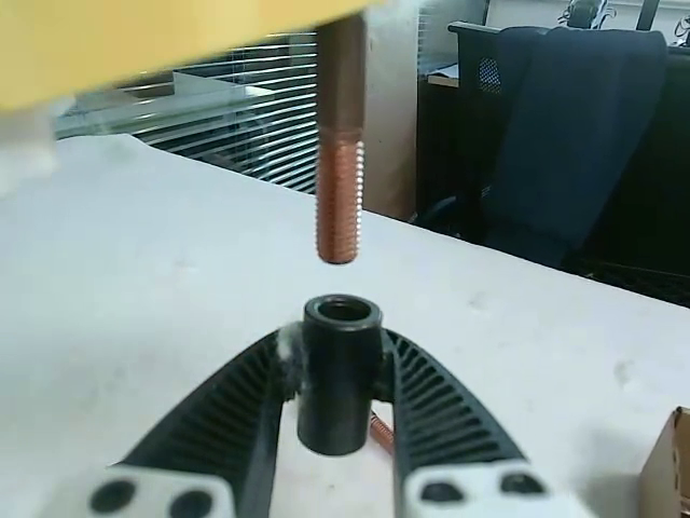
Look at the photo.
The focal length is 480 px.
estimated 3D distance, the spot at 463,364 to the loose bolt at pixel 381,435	89 millimetres
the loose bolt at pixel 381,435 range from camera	264 millimetres
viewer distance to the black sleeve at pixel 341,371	118 millimetres
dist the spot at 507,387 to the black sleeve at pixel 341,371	225 millimetres
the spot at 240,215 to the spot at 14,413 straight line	280 millimetres
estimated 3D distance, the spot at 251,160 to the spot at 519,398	913 millimetres
